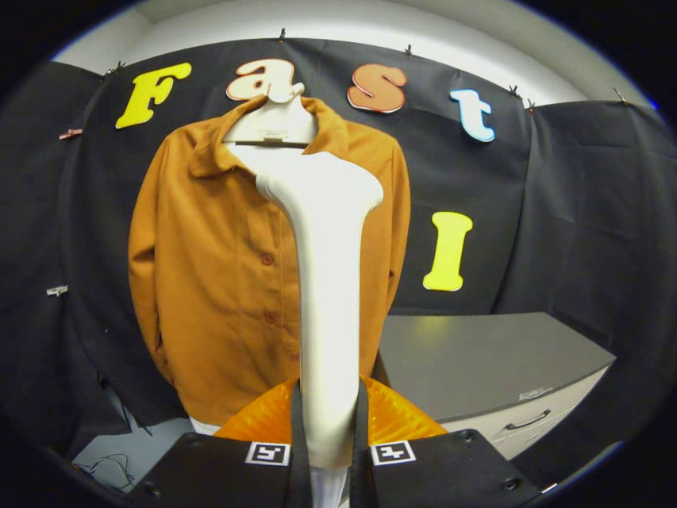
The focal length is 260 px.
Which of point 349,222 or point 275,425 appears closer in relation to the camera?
point 275,425

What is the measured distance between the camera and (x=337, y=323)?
11.5cm

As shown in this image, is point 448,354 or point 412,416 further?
point 448,354

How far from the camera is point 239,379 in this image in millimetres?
362

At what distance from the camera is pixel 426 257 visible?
87.0 cm

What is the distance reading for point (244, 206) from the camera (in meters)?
0.347

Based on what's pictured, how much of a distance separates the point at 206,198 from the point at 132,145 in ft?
2.264

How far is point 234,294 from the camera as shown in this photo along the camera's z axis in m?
0.358

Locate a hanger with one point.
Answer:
(271, 122)

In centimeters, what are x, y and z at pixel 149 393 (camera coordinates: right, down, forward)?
(-85.9, 70.9, 77.1)

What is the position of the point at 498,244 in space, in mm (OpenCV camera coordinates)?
(647, -51, 908)

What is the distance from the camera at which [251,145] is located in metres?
0.349

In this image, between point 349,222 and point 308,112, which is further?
point 308,112

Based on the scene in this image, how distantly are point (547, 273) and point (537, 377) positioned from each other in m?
0.743

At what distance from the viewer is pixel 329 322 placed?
0.114m

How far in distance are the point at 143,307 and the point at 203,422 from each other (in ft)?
0.902

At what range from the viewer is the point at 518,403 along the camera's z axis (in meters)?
0.230

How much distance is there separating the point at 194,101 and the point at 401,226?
33.29 inches
